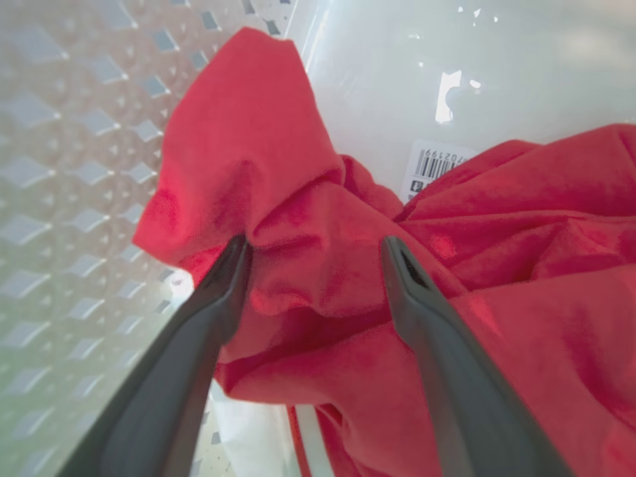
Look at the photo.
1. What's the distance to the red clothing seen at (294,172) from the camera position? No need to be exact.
approximately 3 in
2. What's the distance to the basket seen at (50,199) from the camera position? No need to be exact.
approximately 3 in
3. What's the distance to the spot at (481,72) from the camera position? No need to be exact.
approximately 5 in
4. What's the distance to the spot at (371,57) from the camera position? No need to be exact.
approximately 6 in
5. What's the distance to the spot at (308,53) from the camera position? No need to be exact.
approximately 6 in
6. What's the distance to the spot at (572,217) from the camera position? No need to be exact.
approximately 4 in
